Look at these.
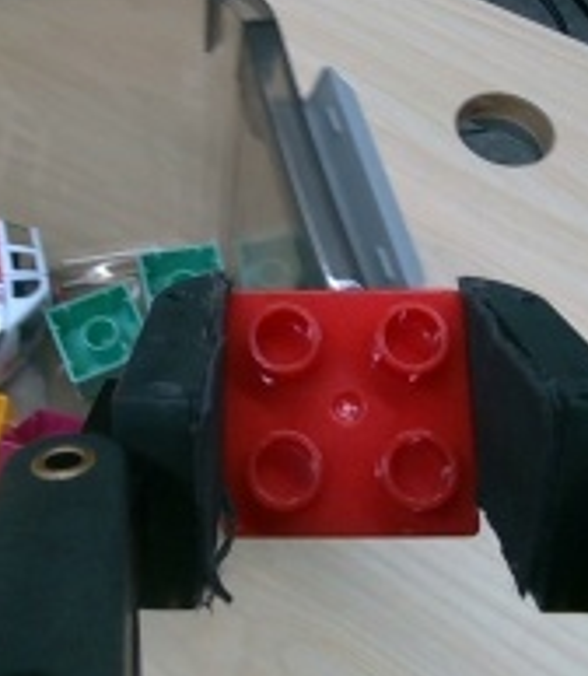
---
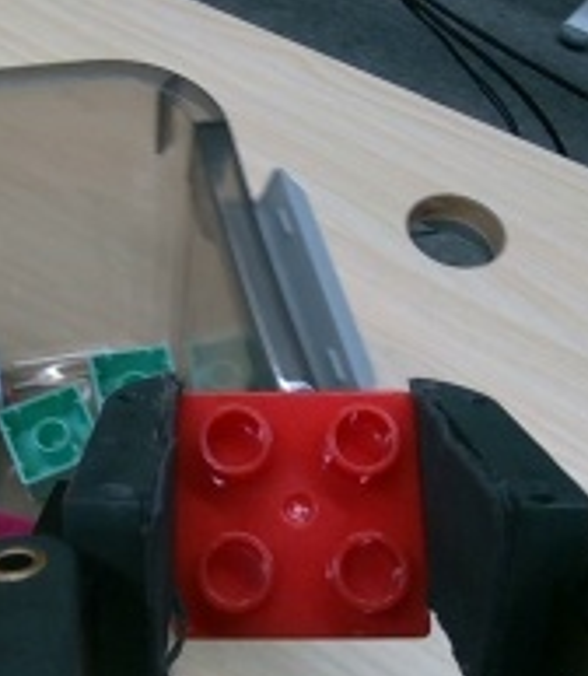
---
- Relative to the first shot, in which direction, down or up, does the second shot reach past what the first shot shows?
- Up.
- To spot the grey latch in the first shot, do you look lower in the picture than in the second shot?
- No.
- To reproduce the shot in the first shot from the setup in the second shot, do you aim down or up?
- Down.
